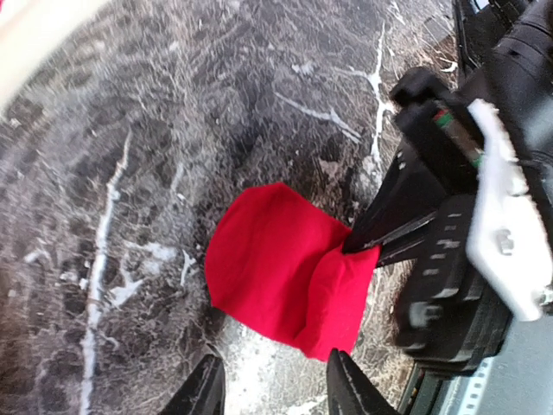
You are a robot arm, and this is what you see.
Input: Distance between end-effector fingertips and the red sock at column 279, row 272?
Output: 0.068 m
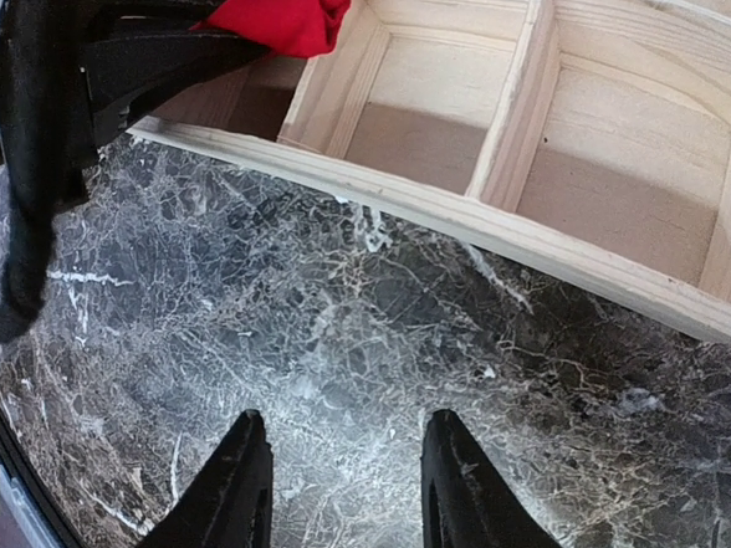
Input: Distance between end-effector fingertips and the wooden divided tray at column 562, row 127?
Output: 0.126 m
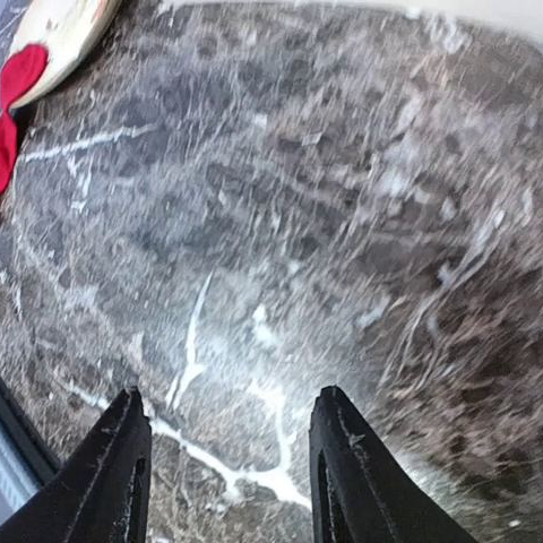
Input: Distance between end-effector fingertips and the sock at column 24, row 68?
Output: 0.372 m
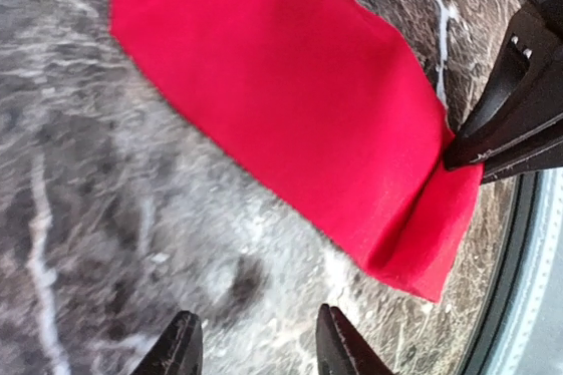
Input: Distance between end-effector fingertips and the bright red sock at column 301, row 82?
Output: 0.076 m
